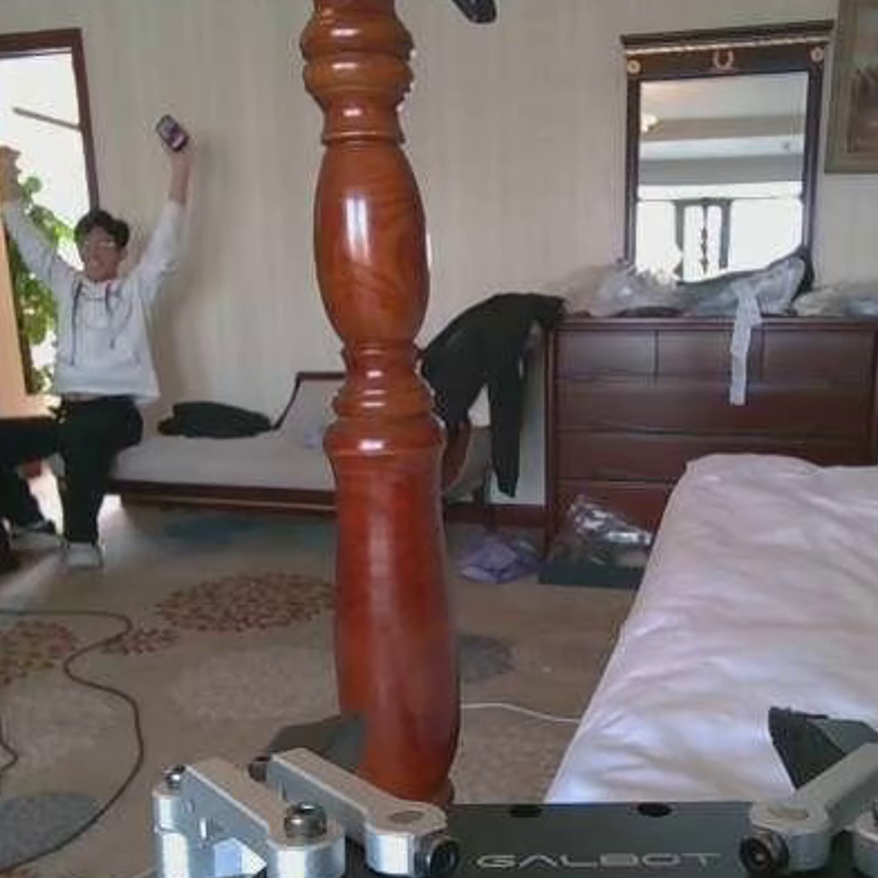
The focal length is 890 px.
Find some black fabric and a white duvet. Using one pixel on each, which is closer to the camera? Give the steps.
Black fabric: pixel (193, 417), depth ~ 381.3 cm
White duvet: pixel (845, 592), depth ~ 91.8 cm
Compare the depths: 91.8 < 381.3
Answer: white duvet
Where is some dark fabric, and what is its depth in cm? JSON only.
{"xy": [478, 355], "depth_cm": 288.3}
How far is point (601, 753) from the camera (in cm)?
61.9
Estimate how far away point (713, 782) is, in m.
0.558
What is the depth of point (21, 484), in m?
3.375
